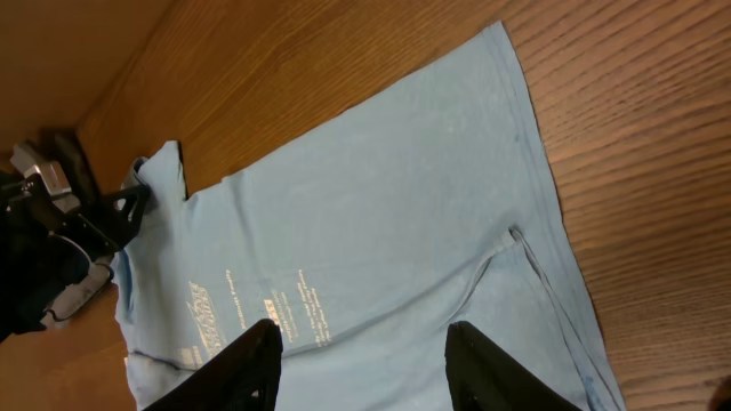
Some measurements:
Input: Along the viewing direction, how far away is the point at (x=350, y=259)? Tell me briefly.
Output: Estimated at 0.371 m.
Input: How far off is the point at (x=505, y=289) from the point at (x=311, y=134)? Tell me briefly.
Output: roughly 0.233 m
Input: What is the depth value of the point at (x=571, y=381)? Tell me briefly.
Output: Around 0.275 m.
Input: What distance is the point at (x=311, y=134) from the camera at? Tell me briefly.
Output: Its depth is about 0.380 m.
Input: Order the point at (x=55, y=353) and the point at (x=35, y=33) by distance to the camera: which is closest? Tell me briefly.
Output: That's the point at (x=35, y=33).
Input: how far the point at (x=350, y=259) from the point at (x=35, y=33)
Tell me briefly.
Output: Straight line: 0.457 m.
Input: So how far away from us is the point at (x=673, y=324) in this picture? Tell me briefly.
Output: 0.242 m, roughly.
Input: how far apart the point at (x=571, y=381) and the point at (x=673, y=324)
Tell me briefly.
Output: approx 0.079 m
